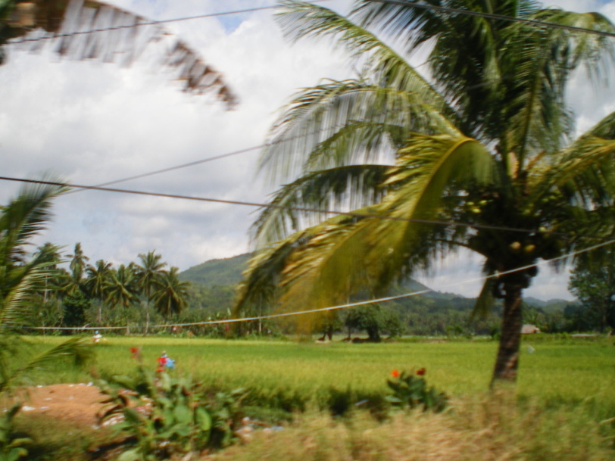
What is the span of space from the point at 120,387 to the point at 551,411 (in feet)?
13.4

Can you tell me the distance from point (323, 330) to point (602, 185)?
123 inches

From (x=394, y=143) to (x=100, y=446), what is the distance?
14.4 feet

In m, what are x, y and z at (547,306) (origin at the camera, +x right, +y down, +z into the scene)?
(18.18, 5.73, 45.91)

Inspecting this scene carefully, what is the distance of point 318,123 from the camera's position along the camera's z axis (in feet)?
19.7

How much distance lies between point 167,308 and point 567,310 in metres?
20.7

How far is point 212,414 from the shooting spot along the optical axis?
5929mm

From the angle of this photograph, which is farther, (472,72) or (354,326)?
(354,326)

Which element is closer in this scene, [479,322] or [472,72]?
[472,72]

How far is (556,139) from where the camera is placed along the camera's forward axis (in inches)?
251

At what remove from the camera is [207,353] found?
17570mm

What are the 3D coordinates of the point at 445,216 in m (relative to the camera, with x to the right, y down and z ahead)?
(1.47, -0.16, 6.37)

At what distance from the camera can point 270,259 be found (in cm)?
658

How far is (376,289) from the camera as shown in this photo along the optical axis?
5949 mm

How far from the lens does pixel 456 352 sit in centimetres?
1970

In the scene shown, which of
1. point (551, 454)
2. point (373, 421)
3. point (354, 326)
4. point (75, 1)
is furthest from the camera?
point (354, 326)

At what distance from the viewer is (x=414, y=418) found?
15.2ft

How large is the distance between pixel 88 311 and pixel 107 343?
1903 millimetres

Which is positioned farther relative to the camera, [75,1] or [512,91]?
[512,91]

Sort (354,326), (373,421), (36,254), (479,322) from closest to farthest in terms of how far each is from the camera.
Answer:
(373,421), (36,254), (479,322), (354,326)

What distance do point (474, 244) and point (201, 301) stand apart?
1011 inches

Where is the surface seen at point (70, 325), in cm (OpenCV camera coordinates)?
(-581, 232, 1441)

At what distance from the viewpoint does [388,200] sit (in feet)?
16.9
